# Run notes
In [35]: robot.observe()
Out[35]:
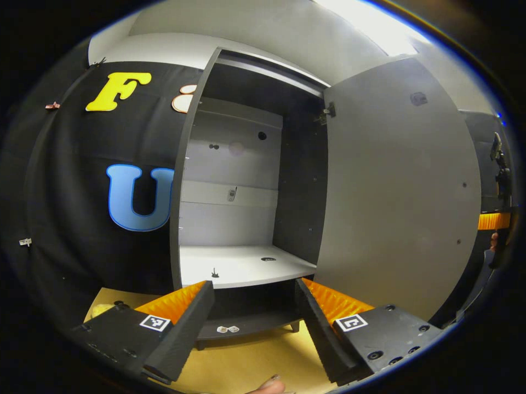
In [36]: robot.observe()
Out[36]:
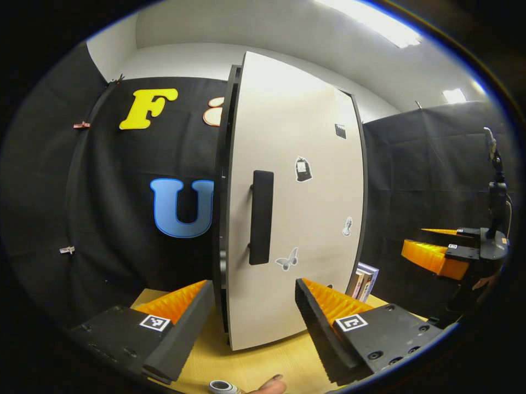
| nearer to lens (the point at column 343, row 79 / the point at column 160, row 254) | point at column 160, row 254 |
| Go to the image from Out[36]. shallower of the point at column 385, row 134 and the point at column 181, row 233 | point at column 181, row 233 |
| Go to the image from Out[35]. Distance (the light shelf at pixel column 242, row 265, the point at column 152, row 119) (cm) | 76.6 |
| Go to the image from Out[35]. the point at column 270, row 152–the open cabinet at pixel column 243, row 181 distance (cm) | 17.2 |
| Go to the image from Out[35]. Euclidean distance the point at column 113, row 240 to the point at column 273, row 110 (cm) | 91.9 |
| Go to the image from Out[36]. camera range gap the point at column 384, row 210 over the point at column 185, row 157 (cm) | 35.0 |
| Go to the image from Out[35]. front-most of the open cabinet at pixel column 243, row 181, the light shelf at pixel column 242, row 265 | light shelf |
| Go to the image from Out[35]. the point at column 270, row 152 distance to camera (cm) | 66.6 |
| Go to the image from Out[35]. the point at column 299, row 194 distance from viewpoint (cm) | 55.5 |
